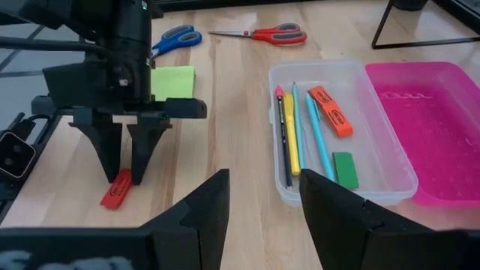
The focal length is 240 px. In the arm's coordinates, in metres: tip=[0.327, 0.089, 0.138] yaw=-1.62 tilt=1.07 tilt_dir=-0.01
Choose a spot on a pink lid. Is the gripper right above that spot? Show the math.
Pink lid: at (427, 123)
Spot straight below the gripper: (265, 261)
Offset right in the picture ≈ 0.227 m
Offset up in the picture ≈ 0.163 m
Picture right, in the arm's axes = (cos(yaw), sin(yaw)) = (cos(-1.62), sin(-1.62)) = (-0.049, -0.999)
Picture up, in the arm's axes = (-sin(yaw), cos(yaw)) = (0.999, -0.049)
Move = offset right * picture right + offset up * picture up = 0.227 * (-0.049, -0.999) + 0.163 * (0.999, -0.049) = (0.152, -0.235) m
Target = tip + move = (0.327, 0.089) + (0.152, -0.235) = (0.479, -0.146) m
Length of the move = sqrt(0.152^2 + (-0.235)^2) = 0.280 m
Lined up (within 0.02 m)? 0.280 >= 0.02, so no
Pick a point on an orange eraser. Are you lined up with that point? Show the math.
Orange eraser: at (331, 111)
Spot straight below the gripper: (265, 261)
Offset right in the picture ≈ 0.100 m
Offset up in the picture ≈ 0.180 m
Picture right, in the arm's axes = (cos(yaw), sin(yaw)) = (cos(-1.62), sin(-1.62)) = (-0.049, -0.999)
Picture up, in the arm's axes = (-sin(yaw), cos(yaw)) = (0.999, -0.049)
Move = offset right * picture right + offset up * picture up = 0.100 * (-0.049, -0.999) + 0.180 * (0.999, -0.049) = (0.175, -0.109) m
Target = tip + move = (0.327, 0.089) + (0.175, -0.109) = (0.502, -0.020) m
Length of the move = sqrt(0.175^2 + (-0.109)^2) = 0.206 m
Lined up (within 0.02 m)? 0.206 >= 0.02, so no
